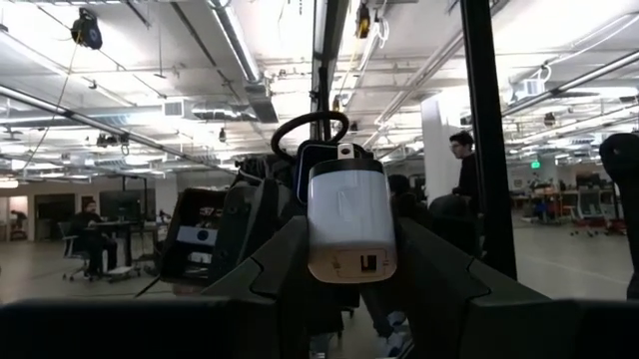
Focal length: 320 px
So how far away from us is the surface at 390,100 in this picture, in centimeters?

500.9 cm.

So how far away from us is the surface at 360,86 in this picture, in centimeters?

459.6 cm.

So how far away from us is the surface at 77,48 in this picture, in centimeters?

362.4 cm.

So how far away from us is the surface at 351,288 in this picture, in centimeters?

19.4 cm.

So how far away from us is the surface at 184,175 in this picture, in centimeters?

549.6 cm.

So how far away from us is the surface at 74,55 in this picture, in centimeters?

371.5 cm.

